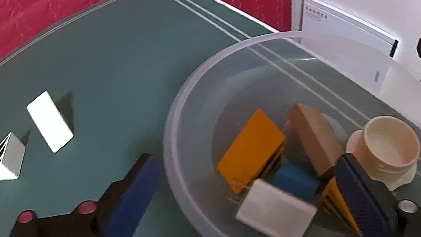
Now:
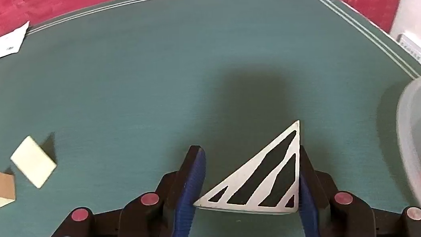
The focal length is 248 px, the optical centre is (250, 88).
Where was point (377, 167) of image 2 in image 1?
hidden
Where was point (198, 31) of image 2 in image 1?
[54, 66]
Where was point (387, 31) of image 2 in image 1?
out of view
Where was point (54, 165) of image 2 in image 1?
out of view
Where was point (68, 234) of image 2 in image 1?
on the gripper
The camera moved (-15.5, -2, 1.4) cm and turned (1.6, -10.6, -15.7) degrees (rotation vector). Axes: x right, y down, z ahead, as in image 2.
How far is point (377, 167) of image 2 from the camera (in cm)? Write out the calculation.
Match in image 1: hidden, so can't triangulate
Depth by eye: about 18.7 cm
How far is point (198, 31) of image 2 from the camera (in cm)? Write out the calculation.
Match in image 1: (54, 66)
Lens distortion: too large to triangulate
Depth by eye: about 33.4 cm
